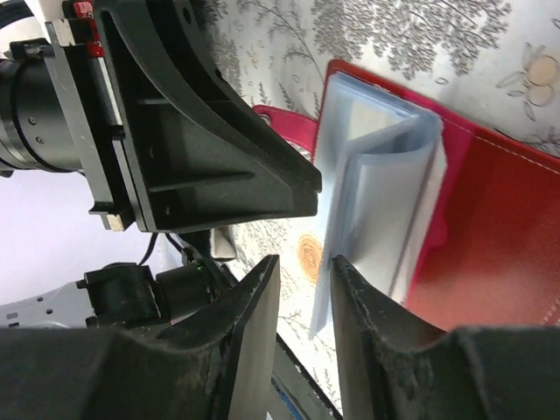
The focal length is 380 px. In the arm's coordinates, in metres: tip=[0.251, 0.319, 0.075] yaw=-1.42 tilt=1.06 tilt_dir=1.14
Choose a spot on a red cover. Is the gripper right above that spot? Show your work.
Red cover: at (527, 236)
Where the gripper would land: (363, 241)
Offset right in the image: about 0.049 m
Offset up in the image: about 0.011 m
Image right, in the arm's axes = (cos(yaw), sin(yaw)) = (cos(-1.42), sin(-1.42)) = (0.150, -0.989)
Image up, in the arm's axes = (-sin(yaw), cos(yaw)) = (0.989, 0.150)
Move = offset right * image right + offset up * image up = 0.049 * (0.150, -0.989) + 0.011 * (0.989, 0.150) = (0.018, -0.047) m
Goal = tip + move = (0.251, 0.319) + (0.018, -0.047) = (0.269, 0.272) m
Length of the move = sqrt(0.018^2 + (-0.047)^2) = 0.050 m
Lined up (within 0.02 m)? 0.050 >= 0.02, so no
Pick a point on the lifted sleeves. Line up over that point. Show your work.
Lifted sleeves: at (378, 197)
Where the gripper would land: (363, 241)
Offset right in the image: about 0.007 m
Offset up in the image: about 0.022 m
Image right, in the arm's axes = (cos(yaw), sin(yaw)) = (cos(-1.42), sin(-1.42)) = (0.150, -0.989)
Image up, in the arm's axes = (-sin(yaw), cos(yaw)) = (0.989, 0.150)
Move = offset right * image right + offset up * image up = 0.007 * (0.150, -0.989) + 0.022 * (0.989, 0.150) = (0.023, -0.004) m
Goal = tip + move = (0.251, 0.319) + (0.023, -0.004) = (0.274, 0.315) m
Length of the move = sqrt(0.023^2 + (-0.004)^2) = 0.023 m
Lined up to begin with (within 0.02 m)? 0.023 >= 0.02, so no
